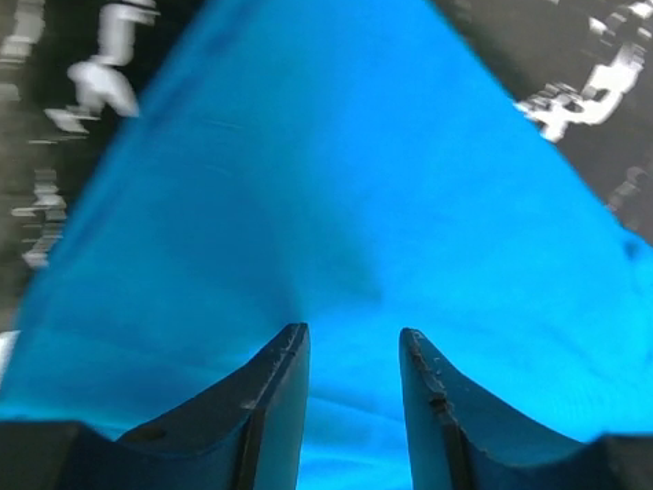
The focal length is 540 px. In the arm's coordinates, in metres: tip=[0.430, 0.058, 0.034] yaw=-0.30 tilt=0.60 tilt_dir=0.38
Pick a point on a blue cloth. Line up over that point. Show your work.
Blue cloth: at (323, 168)
Where the gripper would land: (339, 323)
Error right in the image ≈ -0.005 m
Error up in the image ≈ 0.048 m
Image right, in the arm's axes = (cos(yaw), sin(yaw)) = (cos(-0.30), sin(-0.30)) = (0.955, -0.296)
Image up, in the arm's axes = (-sin(yaw), cos(yaw)) = (0.296, 0.955)
Move = error right · image right + error up · image up = -0.005 · (0.955, -0.296) + 0.048 · (0.296, 0.955) = (0.009, 0.047) m
Goal = tip + move = (0.430, 0.058) + (0.009, 0.047) = (0.439, 0.105) m
Length of the move = √(0.009² + 0.047²) = 0.048 m
Lined up already (within 0.02 m)? 0.048 ≥ 0.02, so no
